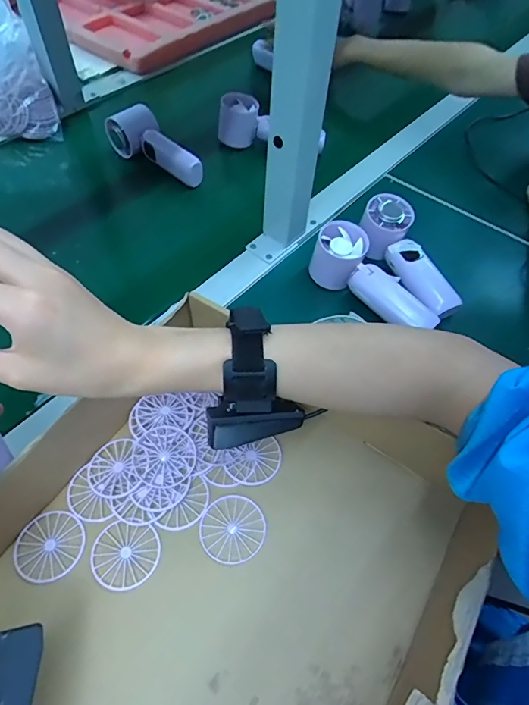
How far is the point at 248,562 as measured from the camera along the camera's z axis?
0.338m

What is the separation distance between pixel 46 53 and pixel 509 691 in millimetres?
853

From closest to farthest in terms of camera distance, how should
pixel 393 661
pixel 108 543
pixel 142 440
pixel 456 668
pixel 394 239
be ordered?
pixel 456 668, pixel 393 661, pixel 108 543, pixel 142 440, pixel 394 239

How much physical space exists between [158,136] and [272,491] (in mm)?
485

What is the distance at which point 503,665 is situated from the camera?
0.283 metres

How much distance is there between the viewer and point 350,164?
0.925 meters

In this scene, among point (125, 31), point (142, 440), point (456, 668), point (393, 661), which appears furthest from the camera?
point (125, 31)

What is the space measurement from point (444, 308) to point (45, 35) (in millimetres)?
629

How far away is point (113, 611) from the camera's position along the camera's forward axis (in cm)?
31.8

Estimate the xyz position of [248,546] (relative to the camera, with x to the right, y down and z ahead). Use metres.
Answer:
(-0.012, 0.150, 0.347)

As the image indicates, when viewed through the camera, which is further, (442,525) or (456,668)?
(442,525)

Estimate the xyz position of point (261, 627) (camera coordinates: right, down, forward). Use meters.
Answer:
(-0.002, 0.194, 0.316)

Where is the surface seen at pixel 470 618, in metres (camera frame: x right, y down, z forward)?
(0.118, 0.152, 0.257)

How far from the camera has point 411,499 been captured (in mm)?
378

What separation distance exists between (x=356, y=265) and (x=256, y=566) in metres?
0.307

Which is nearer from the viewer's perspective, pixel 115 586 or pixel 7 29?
pixel 115 586

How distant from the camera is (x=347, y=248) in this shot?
47.9 centimetres

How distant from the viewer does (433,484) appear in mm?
380

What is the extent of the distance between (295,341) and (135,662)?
0.244 meters

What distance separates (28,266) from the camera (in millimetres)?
248

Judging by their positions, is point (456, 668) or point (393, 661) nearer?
point (456, 668)

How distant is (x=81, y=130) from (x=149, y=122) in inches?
7.68

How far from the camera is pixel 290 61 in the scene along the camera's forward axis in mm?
366
